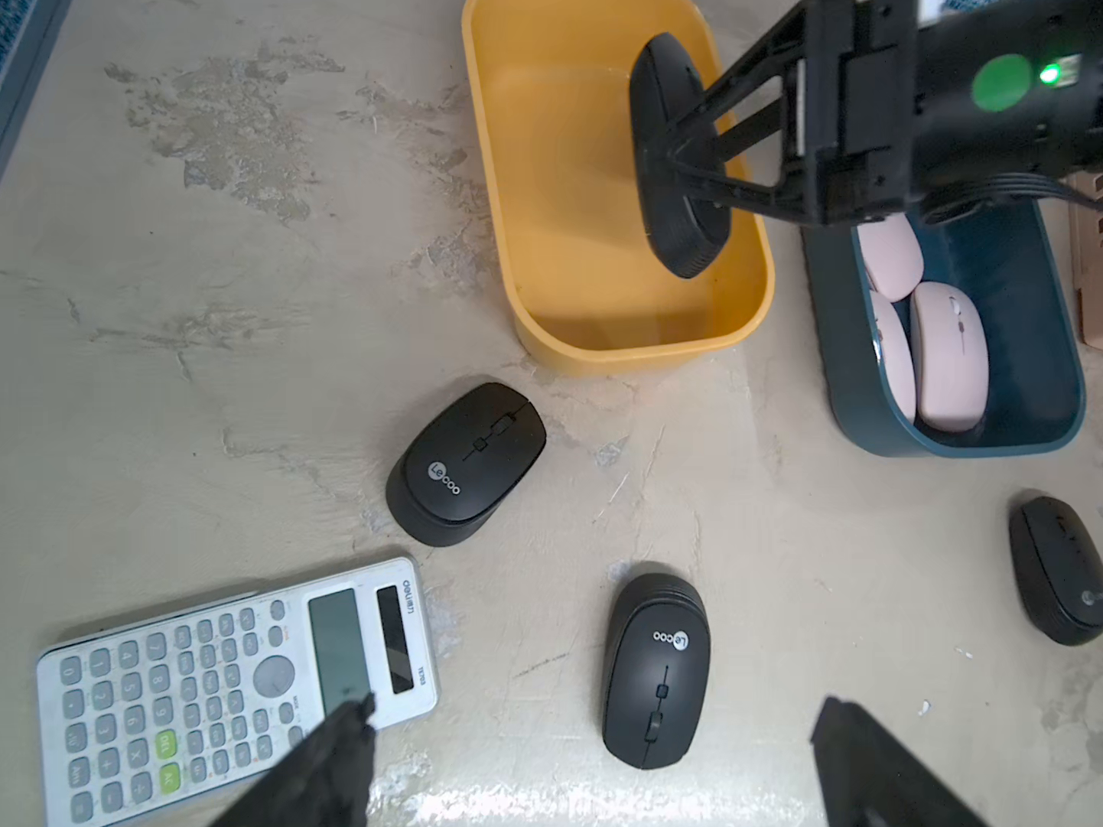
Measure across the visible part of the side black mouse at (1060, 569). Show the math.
True size ≈ 5.7 cm
Endpoints: (1018, 586), (1097, 556)
Size in pixels = √((1097 − 1018)² + (586 − 556)²) = 85 px
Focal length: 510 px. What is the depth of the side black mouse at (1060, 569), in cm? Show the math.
Depth = focal length × true size ÷ size in pixels = 510 × 5.7 ÷ 85 = 34.2 cm
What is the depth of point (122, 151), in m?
0.299
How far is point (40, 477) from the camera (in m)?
0.259
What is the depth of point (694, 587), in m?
0.323
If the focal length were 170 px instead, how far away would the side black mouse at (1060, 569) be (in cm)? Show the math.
Depth = focal length × true size ÷ size in pixels = 170 × 5.7 ÷ 85 = 11.4 cm
